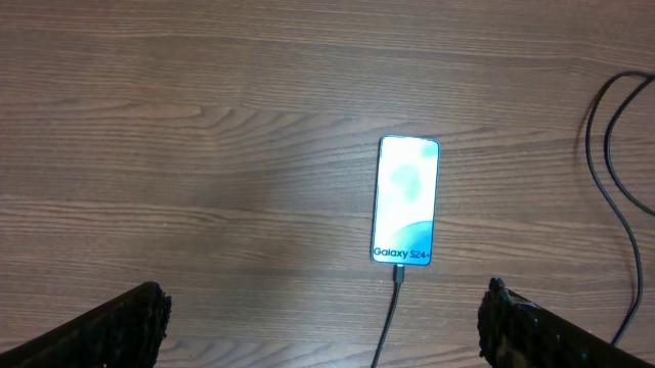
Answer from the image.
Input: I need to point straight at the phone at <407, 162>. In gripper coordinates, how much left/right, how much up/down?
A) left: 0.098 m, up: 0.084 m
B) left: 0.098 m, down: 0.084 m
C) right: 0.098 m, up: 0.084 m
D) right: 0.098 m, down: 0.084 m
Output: D
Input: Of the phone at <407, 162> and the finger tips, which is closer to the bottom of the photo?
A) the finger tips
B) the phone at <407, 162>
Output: A
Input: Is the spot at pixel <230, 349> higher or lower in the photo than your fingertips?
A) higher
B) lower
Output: B
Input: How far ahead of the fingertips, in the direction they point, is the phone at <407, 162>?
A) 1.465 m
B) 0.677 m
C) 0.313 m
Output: C
